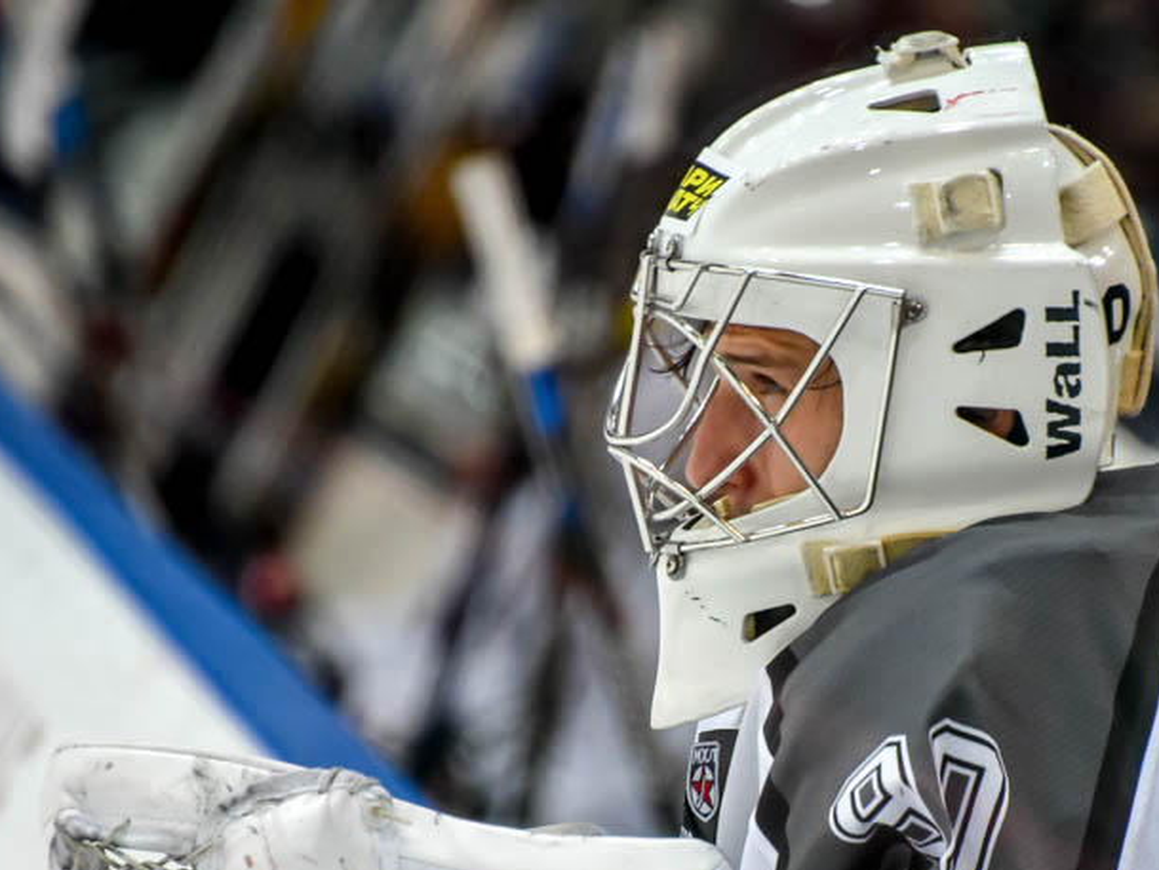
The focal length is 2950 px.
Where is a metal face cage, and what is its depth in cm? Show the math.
Position in the image: (705, 372)
Endpoints: (632, 501), (872, 284)
Size in pixels = √((872 - 632)² + (501 - 284)²) = 324 px
Physical size ≈ 15.1 cm
Depth = focal length × physical size / size in pixels = 2950 × 15.1 / 324 = 137.5 cm
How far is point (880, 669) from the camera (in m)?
1.241
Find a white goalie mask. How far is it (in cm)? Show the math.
Position in the image: (880, 330)
Endpoints: (657, 724), (1040, 101)
Size in pixels = √((1040 - 657)² + (724 - 101)²) = 731 px
Physical size ≈ 33.8 cm
Depth = focal length × physical size / size in pixels = 2950 × 33.8 / 731 = 136.4 cm
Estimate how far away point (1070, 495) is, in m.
1.352
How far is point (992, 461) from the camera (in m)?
1.350
